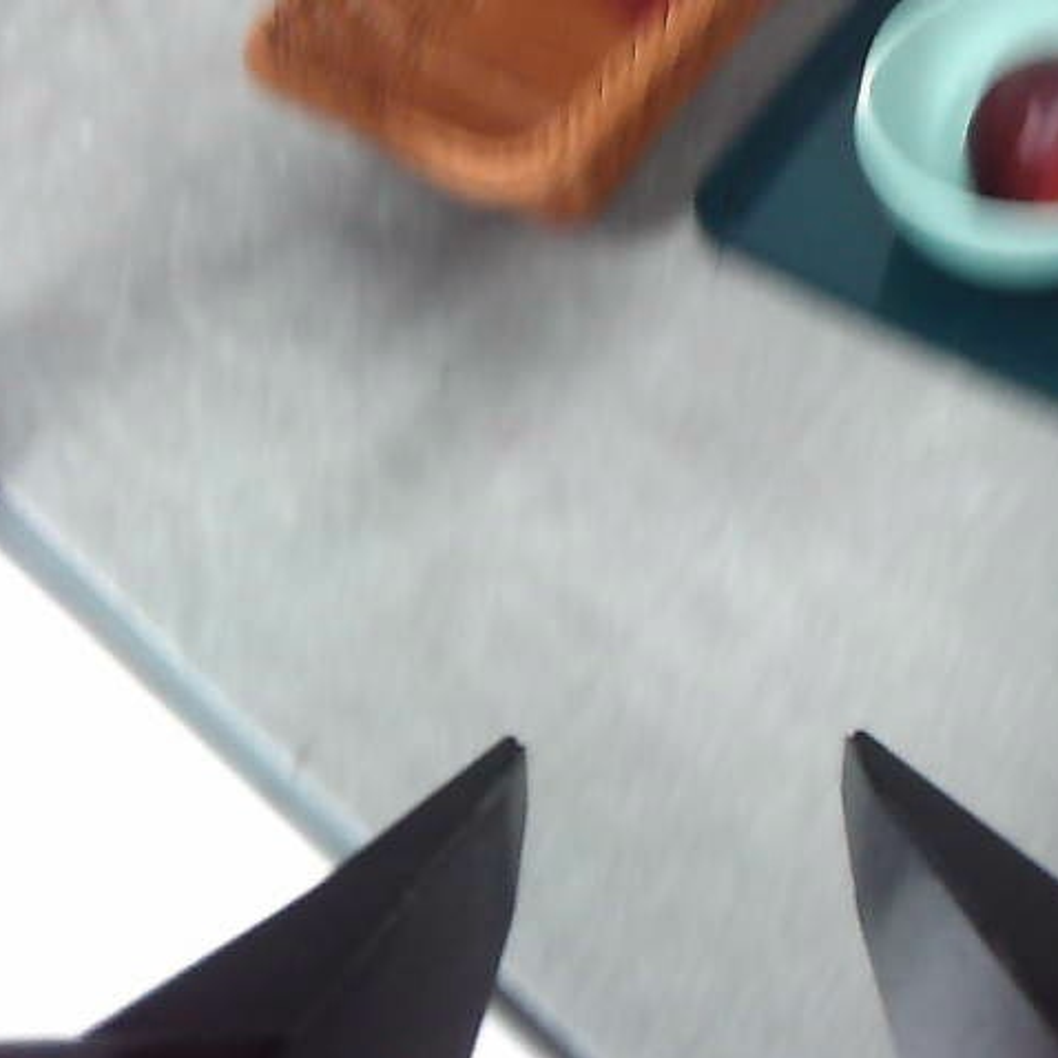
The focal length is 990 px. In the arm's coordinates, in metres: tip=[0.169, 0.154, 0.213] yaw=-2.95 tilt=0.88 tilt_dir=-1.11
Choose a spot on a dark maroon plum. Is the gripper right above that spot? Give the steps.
Dark maroon plum: pixel (1054, 129)
Going straight down, the gripper lands at: (879, 922)
Gap right in the picture ≈ 0.081 m
Gap up in the picture ≈ 0.234 m
Picture right, in the arm's axes = (cos(yaw), sin(yaw)) = (cos(-2.95), sin(-2.95)) = (-0.982, -0.190)
Picture up, in the arm's axes = (-sin(yaw), cos(yaw)) = (0.190, -0.982)
Move = gap right · picture right + gap up · picture up = 0.081 · (-0.982, -0.190) + 0.234 · (0.190, -0.982) = (-0.035, -0.245) m
Target = tip + move = (0.169, 0.154) + (-0.035, -0.245) = (0.134, -0.091) m
Distance to move = √((-0.035)² + (-0.245)²) = 0.247 m
Lined up (within 0.02 m)? 0.247 ≥ 0.02, so no
